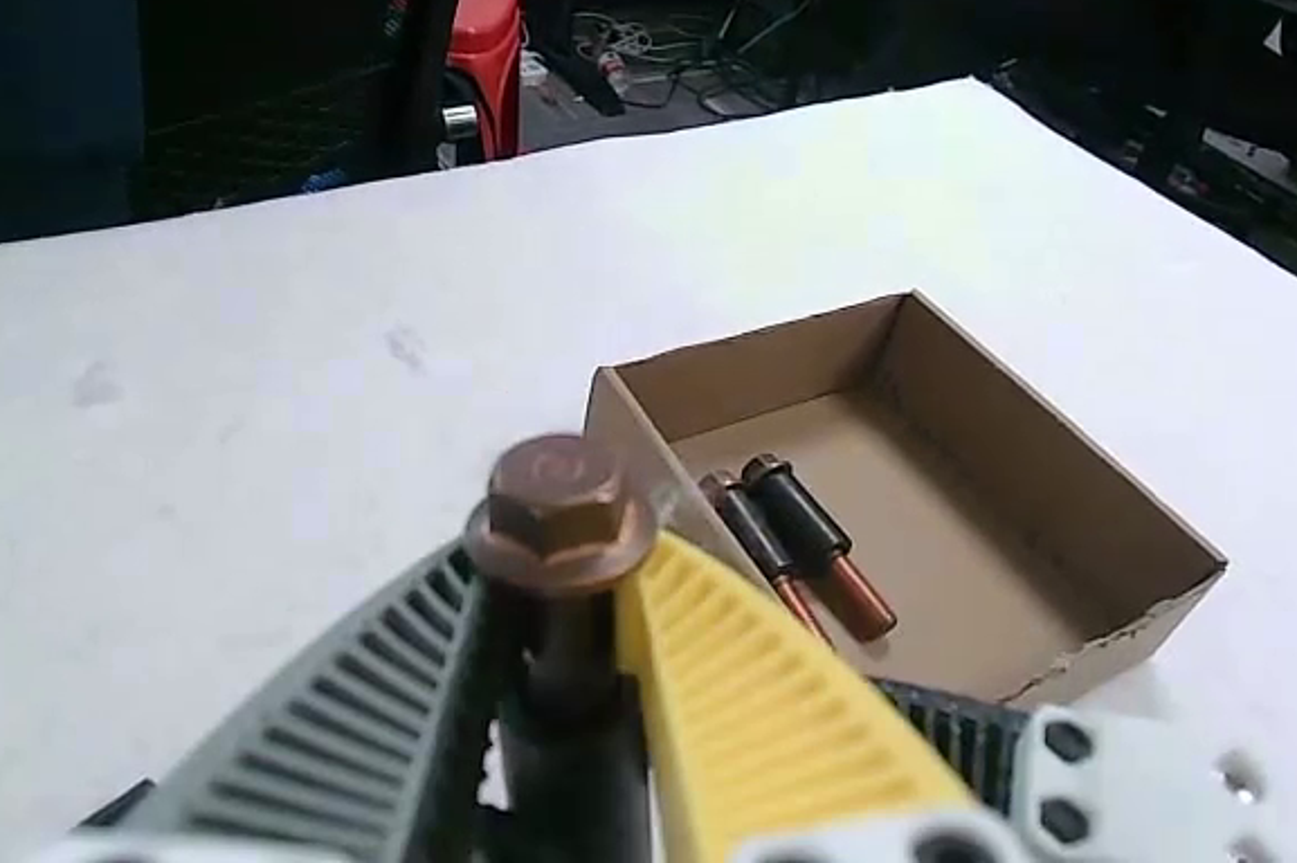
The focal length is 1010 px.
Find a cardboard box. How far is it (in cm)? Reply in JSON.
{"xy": [1032, 571], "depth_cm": 36.6}
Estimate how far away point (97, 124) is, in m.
0.502
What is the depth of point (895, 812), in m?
0.078
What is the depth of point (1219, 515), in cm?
40.6
